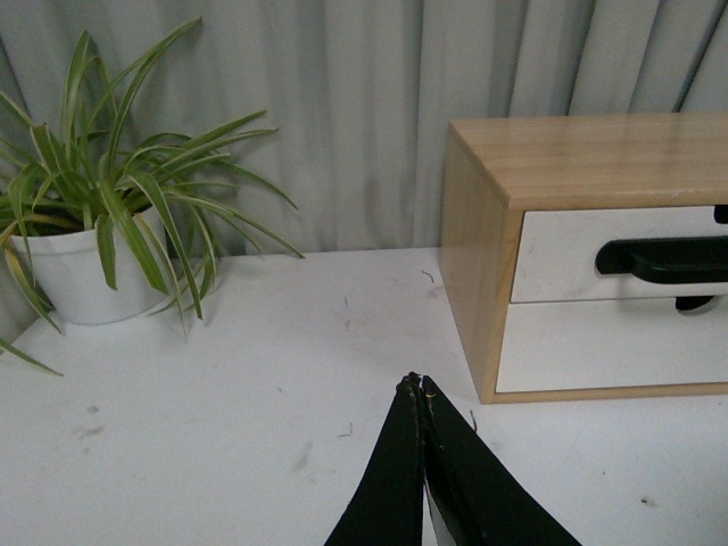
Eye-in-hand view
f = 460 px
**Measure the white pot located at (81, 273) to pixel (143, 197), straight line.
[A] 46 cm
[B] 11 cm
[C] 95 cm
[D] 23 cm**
[B] 11 cm

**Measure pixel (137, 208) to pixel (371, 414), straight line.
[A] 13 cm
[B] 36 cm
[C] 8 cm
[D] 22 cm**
[B] 36 cm

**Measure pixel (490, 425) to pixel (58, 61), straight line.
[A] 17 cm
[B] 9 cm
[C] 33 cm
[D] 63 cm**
[D] 63 cm

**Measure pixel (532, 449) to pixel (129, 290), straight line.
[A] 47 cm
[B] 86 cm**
[A] 47 cm

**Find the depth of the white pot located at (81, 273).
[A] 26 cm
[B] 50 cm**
[B] 50 cm

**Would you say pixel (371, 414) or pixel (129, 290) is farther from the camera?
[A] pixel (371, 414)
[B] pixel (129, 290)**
[B] pixel (129, 290)

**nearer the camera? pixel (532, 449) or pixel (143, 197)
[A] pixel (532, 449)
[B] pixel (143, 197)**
[A] pixel (532, 449)

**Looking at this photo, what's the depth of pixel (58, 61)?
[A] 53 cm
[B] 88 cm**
[A] 53 cm

